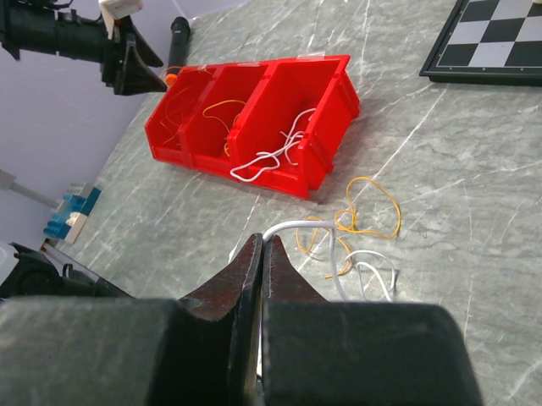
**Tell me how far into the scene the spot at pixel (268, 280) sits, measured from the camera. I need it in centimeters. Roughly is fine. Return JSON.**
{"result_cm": 9}

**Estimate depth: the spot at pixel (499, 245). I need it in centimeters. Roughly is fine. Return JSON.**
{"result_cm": 30}

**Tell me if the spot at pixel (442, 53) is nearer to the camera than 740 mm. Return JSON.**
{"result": true}

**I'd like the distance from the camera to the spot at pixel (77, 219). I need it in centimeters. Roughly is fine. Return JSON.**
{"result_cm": 70}

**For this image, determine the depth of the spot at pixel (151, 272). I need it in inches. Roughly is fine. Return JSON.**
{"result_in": 21}

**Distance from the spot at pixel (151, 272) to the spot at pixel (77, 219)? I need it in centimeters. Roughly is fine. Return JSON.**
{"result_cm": 29}

